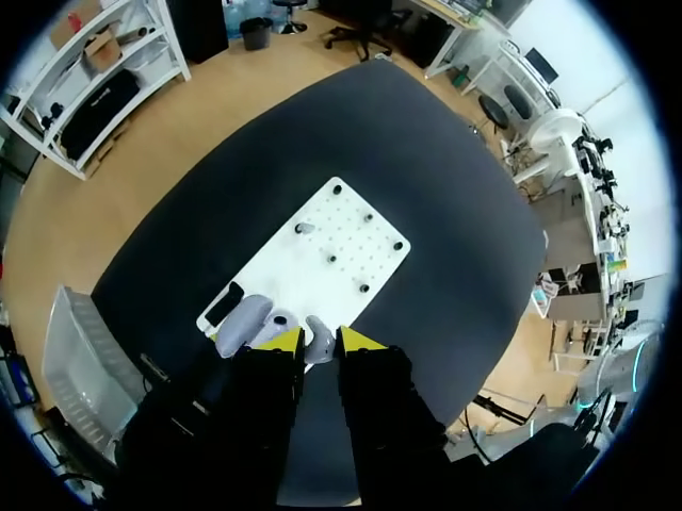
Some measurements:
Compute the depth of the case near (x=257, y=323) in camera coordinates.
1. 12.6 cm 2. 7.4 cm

1

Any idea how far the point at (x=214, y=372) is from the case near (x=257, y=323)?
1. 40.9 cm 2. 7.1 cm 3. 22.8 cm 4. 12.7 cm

3

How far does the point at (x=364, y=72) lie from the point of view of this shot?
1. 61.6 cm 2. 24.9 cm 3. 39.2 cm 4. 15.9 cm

3

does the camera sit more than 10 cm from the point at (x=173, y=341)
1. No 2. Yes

2

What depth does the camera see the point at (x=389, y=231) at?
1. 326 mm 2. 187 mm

1

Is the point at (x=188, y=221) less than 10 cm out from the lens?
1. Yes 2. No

2

